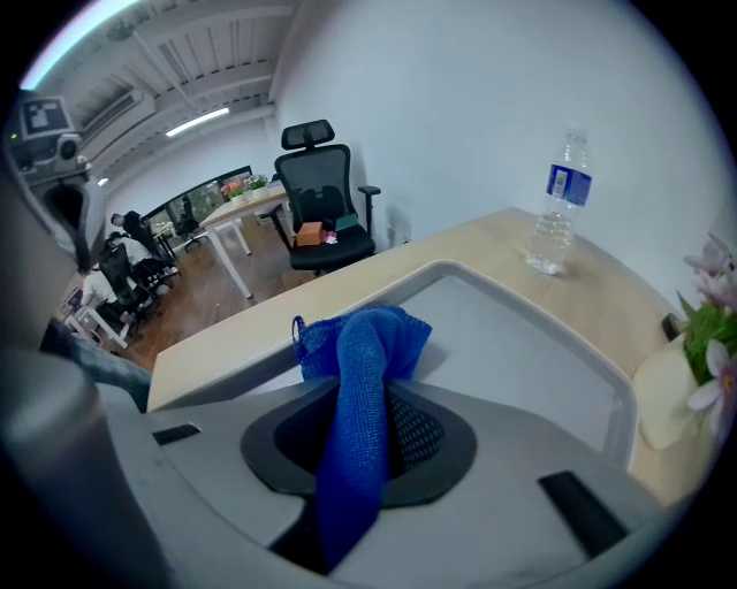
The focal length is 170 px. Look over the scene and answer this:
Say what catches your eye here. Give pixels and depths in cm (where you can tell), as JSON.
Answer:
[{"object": "cloth", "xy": [366, 344], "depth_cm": 10.3}, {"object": "tray floor", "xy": [541, 361]}]

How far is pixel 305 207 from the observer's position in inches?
44.38

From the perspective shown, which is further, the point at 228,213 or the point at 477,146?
the point at 228,213

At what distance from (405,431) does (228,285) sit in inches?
86.94

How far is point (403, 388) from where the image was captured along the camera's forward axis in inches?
3.30

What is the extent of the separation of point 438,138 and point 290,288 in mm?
1486

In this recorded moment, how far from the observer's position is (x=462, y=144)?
52.6cm

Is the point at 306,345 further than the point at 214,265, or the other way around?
the point at 214,265

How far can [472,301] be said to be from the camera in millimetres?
161

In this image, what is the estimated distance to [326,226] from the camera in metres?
1.210

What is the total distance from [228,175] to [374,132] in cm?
442.2

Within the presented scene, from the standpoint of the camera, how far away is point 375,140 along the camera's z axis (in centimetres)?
90.7

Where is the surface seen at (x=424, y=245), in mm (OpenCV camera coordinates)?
(103, -84, 288)

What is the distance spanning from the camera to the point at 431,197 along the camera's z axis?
80.3 cm

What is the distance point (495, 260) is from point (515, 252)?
0.067 meters

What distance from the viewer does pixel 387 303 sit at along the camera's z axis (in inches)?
6.57

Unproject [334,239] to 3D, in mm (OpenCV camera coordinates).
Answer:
(-190, -334, 1042)

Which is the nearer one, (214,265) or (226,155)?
(214,265)
